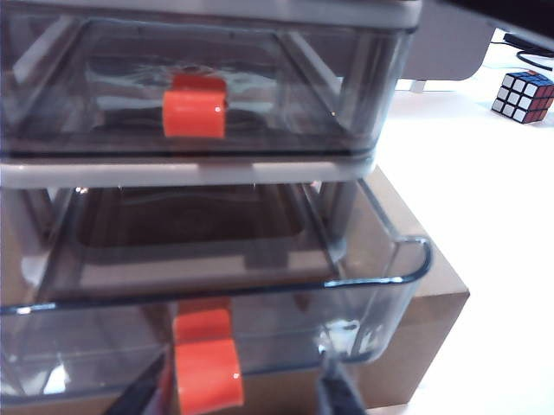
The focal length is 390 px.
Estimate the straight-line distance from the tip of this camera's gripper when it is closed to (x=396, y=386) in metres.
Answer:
0.141

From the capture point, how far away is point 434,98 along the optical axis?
682mm

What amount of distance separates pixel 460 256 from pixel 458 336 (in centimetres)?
9.0

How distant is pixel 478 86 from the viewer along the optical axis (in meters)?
0.773

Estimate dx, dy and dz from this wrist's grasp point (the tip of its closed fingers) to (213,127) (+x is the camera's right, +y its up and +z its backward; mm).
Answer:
(-10, 60, -13)

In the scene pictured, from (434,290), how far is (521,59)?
1.038 m

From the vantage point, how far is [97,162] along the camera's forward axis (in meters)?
0.117

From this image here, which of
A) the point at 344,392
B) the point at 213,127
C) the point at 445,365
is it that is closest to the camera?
the point at 344,392

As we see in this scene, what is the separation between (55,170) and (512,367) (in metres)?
0.278

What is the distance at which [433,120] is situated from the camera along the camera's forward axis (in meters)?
0.593

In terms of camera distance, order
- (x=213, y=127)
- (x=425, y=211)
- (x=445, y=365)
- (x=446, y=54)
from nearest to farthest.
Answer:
(x=213, y=127), (x=445, y=365), (x=425, y=211), (x=446, y=54)

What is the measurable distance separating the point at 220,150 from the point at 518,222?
0.370m

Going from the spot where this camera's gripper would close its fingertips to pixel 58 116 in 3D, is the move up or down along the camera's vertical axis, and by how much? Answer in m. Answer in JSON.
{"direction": "up", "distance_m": 0.064}

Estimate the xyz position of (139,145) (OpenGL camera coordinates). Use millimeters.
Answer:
(-44, 19, -119)

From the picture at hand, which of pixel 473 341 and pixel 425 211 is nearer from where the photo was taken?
pixel 473 341

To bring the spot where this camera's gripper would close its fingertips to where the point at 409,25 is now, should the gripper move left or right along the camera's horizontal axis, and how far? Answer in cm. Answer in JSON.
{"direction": "right", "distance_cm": 4.5}

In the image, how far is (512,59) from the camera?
0.973 meters

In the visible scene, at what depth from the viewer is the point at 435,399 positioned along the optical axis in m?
0.229

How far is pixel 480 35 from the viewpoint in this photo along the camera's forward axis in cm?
59.5

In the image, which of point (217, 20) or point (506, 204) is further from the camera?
point (506, 204)

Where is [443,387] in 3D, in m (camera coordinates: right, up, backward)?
(0.095, -0.107, -0.236)

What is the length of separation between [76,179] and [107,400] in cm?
9.9

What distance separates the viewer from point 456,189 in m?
0.432

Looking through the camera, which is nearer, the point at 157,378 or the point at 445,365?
the point at 157,378

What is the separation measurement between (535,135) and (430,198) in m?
0.305

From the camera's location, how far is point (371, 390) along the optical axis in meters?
0.203

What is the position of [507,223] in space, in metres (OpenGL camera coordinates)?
(0.220, -0.015, -0.389)
